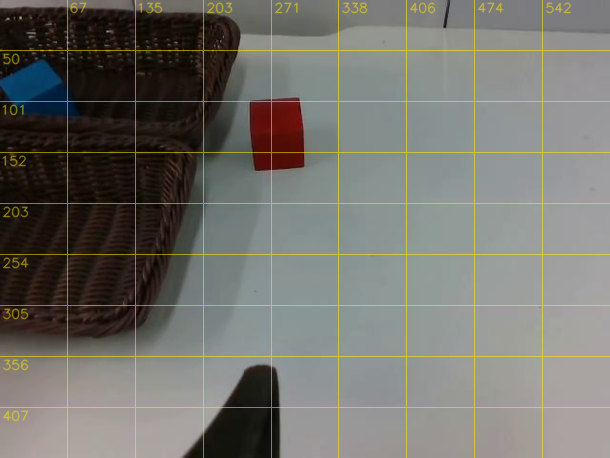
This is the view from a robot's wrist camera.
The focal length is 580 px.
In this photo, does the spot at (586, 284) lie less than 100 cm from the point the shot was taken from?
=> yes
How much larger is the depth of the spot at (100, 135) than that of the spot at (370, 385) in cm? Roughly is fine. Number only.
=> 9
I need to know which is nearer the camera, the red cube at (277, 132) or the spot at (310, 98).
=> red cube at (277, 132)
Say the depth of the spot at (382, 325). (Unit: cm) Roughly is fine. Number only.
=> 45
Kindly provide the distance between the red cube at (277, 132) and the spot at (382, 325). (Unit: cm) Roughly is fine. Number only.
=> 21
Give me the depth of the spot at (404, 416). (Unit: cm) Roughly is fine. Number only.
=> 41
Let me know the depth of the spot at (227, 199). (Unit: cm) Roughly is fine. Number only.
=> 55
